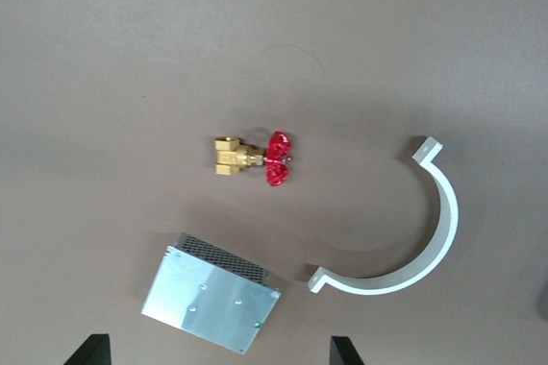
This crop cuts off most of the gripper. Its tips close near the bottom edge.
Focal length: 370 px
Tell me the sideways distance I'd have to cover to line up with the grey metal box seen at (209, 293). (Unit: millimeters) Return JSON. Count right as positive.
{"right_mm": -28}
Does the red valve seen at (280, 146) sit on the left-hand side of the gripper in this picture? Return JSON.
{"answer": false}
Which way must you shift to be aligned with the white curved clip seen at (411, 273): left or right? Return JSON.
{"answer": "right"}
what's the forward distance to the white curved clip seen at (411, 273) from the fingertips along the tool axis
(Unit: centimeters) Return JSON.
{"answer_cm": 23.6}
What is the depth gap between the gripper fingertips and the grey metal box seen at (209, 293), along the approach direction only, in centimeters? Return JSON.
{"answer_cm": 23.9}
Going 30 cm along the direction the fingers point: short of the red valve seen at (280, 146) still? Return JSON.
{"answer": false}
